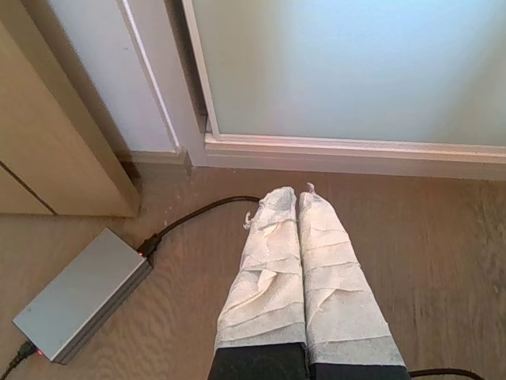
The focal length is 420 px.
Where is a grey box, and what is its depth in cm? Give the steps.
Location: (61, 318)
Opposite edges: (36, 345), (132, 249)
Size in the image = √((132 - 36)² + (345 - 249)²) = 136 px
Actual size ≈ 21.0 cm
Depth = focal length · actual size / size in the image = 420 · 21.0 / 136 = 64.9 cm
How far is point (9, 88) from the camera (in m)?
0.470
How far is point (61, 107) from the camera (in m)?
0.495
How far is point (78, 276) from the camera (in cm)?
69.7
